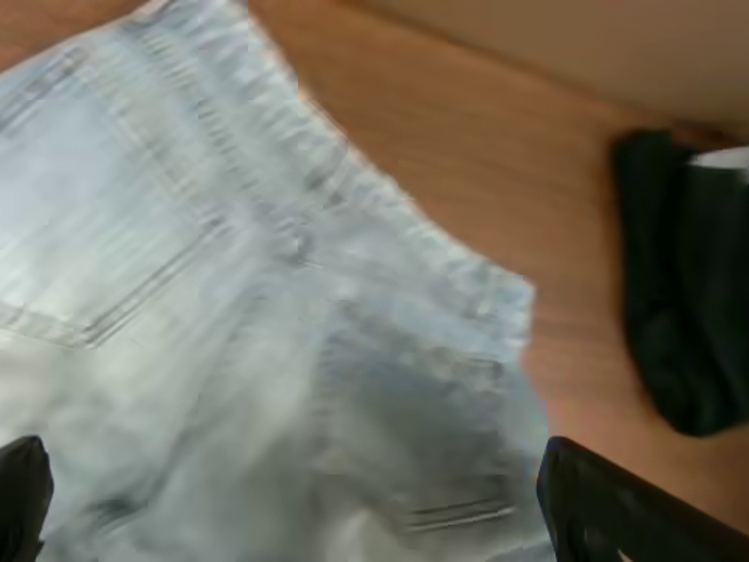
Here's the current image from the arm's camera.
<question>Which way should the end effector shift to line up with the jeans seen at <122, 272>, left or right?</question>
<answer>Left.</answer>
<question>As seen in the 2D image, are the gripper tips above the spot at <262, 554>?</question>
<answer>Yes.</answer>
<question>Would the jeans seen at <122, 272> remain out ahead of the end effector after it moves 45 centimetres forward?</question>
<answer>No.</answer>
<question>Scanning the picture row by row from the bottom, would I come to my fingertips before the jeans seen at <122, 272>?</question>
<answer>Yes.</answer>
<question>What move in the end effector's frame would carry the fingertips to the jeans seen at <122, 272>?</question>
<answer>Left: 10.2 centimetres, down: 5.0 centimetres, forward: 19.1 centimetres.</answer>
